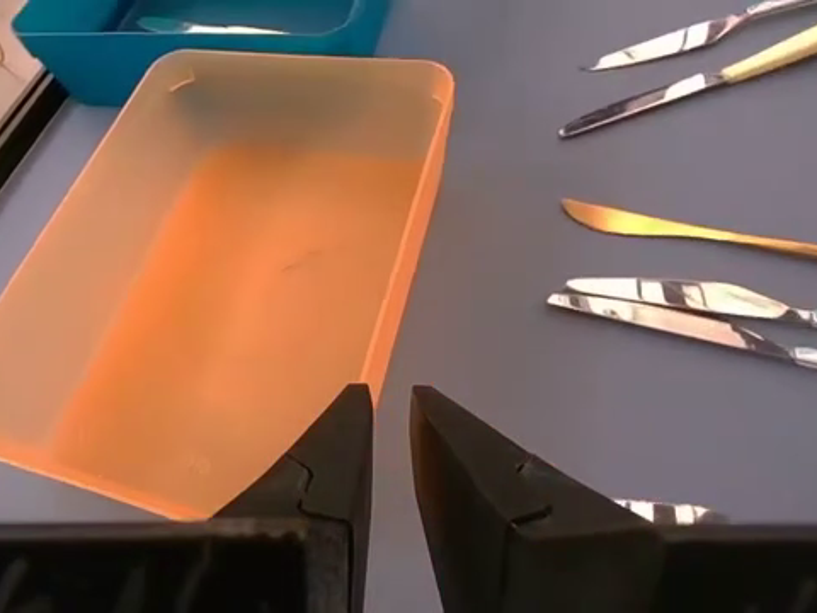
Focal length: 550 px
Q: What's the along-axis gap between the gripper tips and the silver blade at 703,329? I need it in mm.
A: About 150 mm
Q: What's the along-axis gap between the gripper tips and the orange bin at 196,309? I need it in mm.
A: About 208 mm
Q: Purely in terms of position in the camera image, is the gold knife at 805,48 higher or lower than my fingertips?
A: Higher
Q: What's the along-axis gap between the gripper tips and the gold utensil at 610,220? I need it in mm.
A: About 208 mm
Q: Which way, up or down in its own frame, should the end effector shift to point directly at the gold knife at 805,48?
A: Up
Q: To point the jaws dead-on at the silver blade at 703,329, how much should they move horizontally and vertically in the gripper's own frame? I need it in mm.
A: 166 mm to the right and 43 mm down
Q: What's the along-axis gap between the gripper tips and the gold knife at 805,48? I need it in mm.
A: About 269 mm
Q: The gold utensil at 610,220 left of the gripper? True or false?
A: False
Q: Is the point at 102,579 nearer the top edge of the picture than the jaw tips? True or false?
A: False
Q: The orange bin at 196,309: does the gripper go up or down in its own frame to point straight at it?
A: Down
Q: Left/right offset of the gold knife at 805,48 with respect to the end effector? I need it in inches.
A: 10.6 in to the right
